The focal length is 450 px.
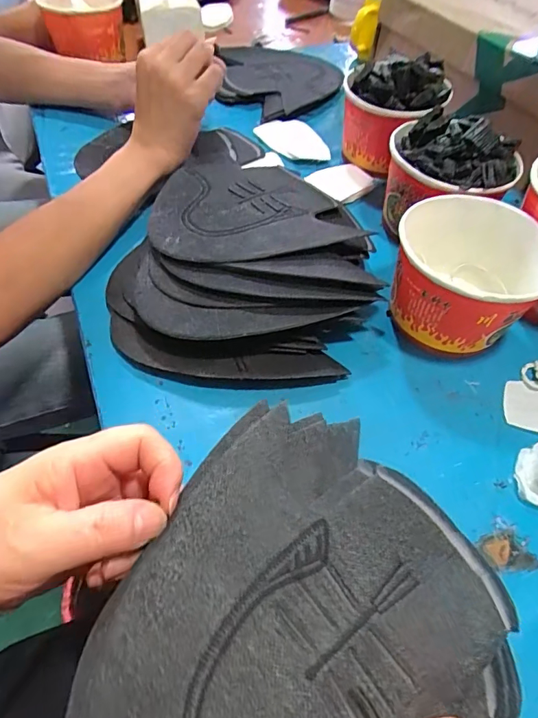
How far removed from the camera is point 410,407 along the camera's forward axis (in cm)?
35.3

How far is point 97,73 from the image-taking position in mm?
552

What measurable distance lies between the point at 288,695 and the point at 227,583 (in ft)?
0.156

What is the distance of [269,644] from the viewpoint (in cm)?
18.7

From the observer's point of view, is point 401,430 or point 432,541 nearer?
point 432,541

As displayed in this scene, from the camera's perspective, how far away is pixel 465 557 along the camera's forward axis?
0.710 ft

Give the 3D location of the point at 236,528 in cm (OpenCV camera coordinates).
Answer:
(-1.5, 8.0, 21.2)

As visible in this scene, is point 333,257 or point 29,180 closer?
point 333,257

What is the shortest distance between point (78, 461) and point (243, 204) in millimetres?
280

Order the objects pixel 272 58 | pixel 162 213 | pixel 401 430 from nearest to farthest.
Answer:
pixel 401 430 < pixel 162 213 < pixel 272 58

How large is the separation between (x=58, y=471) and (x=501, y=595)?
21.1cm

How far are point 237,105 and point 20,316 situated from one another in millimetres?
449

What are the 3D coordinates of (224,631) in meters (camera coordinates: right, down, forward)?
(-0.019, 0.114, 0.189)

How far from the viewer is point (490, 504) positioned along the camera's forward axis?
310 mm

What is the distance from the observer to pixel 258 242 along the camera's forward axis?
1.204 feet

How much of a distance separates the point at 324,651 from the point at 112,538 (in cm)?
10.0

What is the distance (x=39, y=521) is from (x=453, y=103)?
0.644 m

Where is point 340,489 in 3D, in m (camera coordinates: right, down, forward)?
(0.036, 0.065, 0.226)

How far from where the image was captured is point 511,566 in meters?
0.286

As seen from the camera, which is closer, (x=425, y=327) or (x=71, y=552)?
(x=71, y=552)

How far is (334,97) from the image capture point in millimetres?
658

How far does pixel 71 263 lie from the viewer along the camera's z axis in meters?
0.391

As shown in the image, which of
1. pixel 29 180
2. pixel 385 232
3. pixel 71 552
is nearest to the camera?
pixel 71 552
